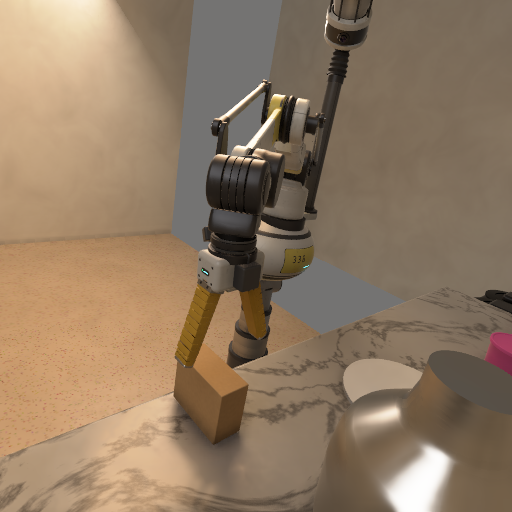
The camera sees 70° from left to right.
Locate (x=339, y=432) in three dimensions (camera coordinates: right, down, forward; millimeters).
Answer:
(98, 206, 425)

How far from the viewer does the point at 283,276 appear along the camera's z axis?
122.9 centimetres

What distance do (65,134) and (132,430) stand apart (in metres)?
3.35

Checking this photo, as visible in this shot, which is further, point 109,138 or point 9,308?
point 109,138

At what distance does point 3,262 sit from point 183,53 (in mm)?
2576

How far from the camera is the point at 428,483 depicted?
0.34m

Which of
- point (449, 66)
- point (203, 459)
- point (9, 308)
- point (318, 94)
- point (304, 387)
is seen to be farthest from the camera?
point (318, 94)

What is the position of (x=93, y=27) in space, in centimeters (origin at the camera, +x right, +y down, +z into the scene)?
(-138.5, -194.7, 309.3)

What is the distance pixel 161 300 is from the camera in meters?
2.81

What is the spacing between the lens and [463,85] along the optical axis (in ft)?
10.06

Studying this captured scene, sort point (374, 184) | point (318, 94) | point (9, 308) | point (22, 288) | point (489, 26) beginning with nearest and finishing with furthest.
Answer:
1. point (9, 308)
2. point (22, 288)
3. point (489, 26)
4. point (374, 184)
5. point (318, 94)

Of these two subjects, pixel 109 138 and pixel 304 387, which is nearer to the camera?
pixel 304 387

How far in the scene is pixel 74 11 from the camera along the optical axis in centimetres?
297.0

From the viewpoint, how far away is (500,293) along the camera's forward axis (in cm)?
165.9

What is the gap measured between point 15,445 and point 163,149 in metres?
3.08

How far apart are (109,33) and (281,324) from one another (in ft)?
9.56

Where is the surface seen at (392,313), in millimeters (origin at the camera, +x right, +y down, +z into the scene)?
(444, 187, 1179)

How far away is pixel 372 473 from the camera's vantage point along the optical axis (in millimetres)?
359

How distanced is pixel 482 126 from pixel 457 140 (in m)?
0.20

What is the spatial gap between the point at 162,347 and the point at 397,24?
3.55 metres

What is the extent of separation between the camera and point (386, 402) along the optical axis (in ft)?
1.39

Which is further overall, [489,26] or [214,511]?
[489,26]

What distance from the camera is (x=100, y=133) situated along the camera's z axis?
3437 millimetres
